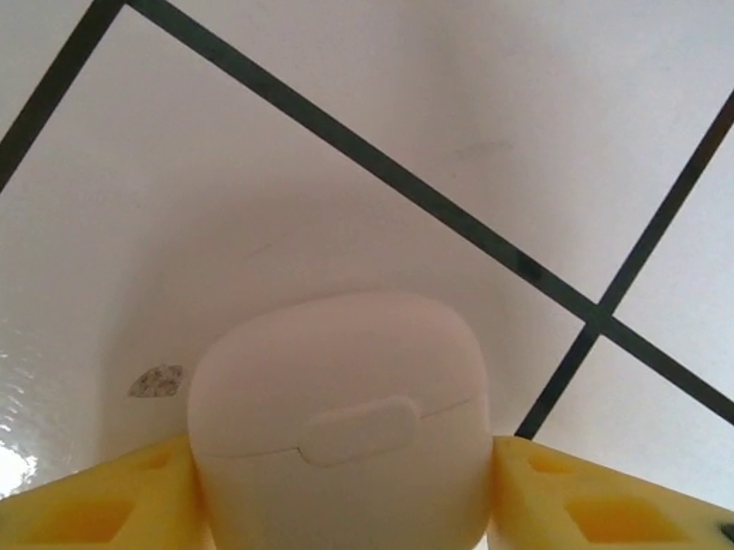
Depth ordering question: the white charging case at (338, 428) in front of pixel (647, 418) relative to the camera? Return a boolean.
True
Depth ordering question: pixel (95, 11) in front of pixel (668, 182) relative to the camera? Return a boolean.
True
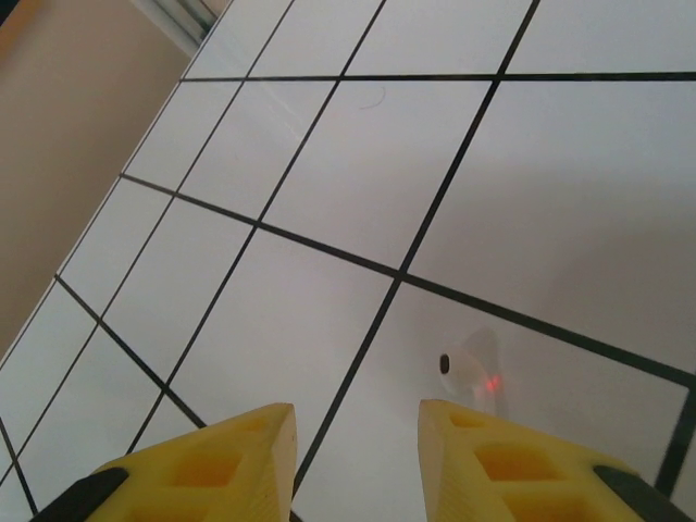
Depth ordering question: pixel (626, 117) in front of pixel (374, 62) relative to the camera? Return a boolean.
True
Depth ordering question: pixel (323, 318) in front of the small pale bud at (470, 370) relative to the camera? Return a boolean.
False
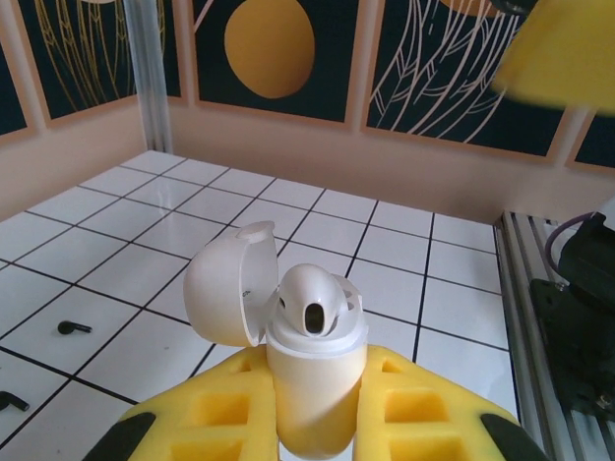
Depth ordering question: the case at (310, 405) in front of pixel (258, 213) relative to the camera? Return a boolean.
True
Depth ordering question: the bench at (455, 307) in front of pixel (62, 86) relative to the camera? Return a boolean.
True
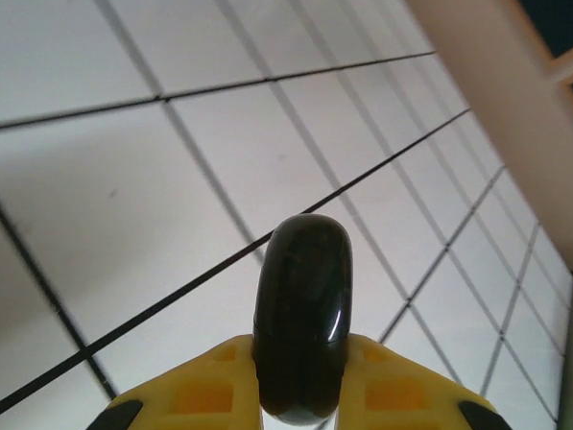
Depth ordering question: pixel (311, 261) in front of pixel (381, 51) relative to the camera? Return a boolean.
True
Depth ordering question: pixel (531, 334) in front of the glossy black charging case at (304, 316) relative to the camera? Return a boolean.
False
